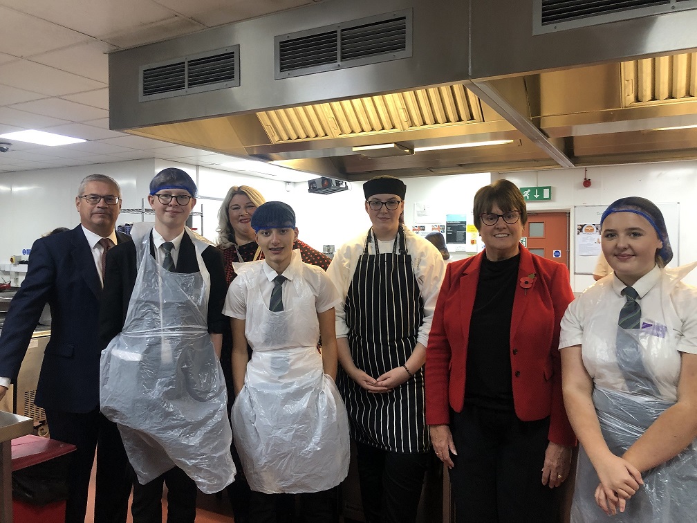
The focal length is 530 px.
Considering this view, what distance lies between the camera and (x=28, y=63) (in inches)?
117

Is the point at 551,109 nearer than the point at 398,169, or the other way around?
the point at 551,109

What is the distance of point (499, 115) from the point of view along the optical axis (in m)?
2.04

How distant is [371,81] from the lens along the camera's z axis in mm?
1877

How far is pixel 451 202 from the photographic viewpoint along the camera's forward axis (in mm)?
7051

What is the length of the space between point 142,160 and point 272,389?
5532 mm

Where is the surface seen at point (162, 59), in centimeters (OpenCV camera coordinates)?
(-85, -93, 243)

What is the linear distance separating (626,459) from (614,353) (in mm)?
261

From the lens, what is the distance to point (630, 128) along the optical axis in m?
1.89

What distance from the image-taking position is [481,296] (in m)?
1.73

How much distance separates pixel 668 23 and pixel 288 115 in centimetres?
151

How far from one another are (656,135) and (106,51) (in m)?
2.62

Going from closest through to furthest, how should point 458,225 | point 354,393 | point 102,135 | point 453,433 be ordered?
point 453,433 → point 354,393 → point 102,135 → point 458,225

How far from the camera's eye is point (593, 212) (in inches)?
233

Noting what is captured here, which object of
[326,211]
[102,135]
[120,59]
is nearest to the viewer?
[120,59]

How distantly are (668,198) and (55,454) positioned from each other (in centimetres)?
592

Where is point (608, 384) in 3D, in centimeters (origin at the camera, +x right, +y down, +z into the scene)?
(69, 33, 139)

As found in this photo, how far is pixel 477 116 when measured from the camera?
213cm

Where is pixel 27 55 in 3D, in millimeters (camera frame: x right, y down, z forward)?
(-1733, -1110, 2846)

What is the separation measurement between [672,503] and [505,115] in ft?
3.93

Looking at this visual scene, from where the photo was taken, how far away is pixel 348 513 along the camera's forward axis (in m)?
2.47

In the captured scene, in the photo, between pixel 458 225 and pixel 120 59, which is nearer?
pixel 120 59
